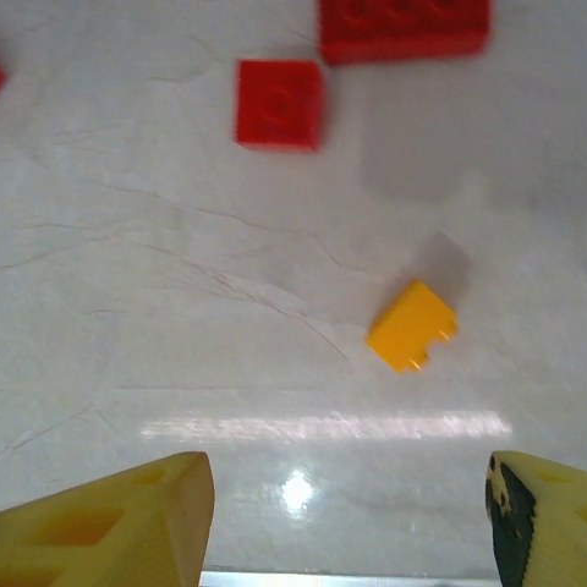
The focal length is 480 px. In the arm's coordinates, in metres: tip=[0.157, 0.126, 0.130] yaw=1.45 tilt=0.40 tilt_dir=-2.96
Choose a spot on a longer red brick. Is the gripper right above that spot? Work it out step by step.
Longer red brick: pixel (404, 27)
Going straight down, the gripper lands at: (381, 354)
Gap right in the image ≈ 0.011 m
Gap up in the image ≈ 0.126 m
Image right, in the arm's axes = (cos(yaw), sin(yaw)) = (cos(1.45), sin(1.45)) = (0.121, 0.993)
Image up, in the arm's axes = (-sin(yaw), cos(yaw)) = (-0.993, 0.121)
Move = gap right · image right + gap up · image up = 0.011 · (0.121, 0.993) + 0.126 · (-0.993, 0.121) = (-0.124, 0.026) m
Target = tip + move = (0.157, 0.126) + (-0.124, 0.026) = (0.033, 0.152) m
Distance to move = √((-0.124)² + 0.026²) = 0.127 m
Lined up (within 0.02 m)? 0.127 ≥ 0.02, so no
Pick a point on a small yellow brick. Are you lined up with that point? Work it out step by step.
Small yellow brick: pixel (411, 324)
Going straight down, the gripper lands at: (381, 354)
Gap right in the image ≈ 0.013 m
Gap up in the image ≈ 0.017 m
Image right, in the arm's axes = (cos(yaw), sin(yaw)) = (cos(1.45), sin(1.45)) = (0.121, 0.993)
Image up, in the arm's axes = (-sin(yaw), cos(yaw)) = (-0.993, 0.121)
Move = gap right · image right + gap up · image up = 0.013 · (0.121, 0.993) + 0.017 · (-0.993, 0.121) = (-0.015, 0.015) m
Target = tip + move = (0.157, 0.126) + (-0.015, 0.015) = (0.142, 0.141) m
Distance to move = √((-0.015)² + 0.015²) = 0.021 m
Lined up (within 0.02 m)? 0.021 ≥ 0.02, so no
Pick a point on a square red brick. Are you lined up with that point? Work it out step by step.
Square red brick: pixel (279, 104)
Going straight down, the gripper lands at: (381, 354)
Gap right in the image ≈ -0.036 m
Gap up in the image ≈ 0.101 m
Image right, in the arm's axes = (cos(yaw), sin(yaw)) = (cos(1.45), sin(1.45)) = (0.121, 0.993)
Image up, in the arm's axes = (-sin(yaw), cos(yaw)) = (-0.993, 0.121)
Move = gap right · image right + gap up · image up = -0.036 · (0.121, 0.993) + 0.101 · (-0.993, 0.121) = (-0.105, -0.024) m
Target = tip + move = (0.157, 0.126) + (-0.105, -0.024) = (0.052, 0.102) m
Distance to move = √((-0.105)² + (-0.024)²) = 0.108 m
Lined up (within 0.02 m)? 0.108 ≥ 0.02, so no
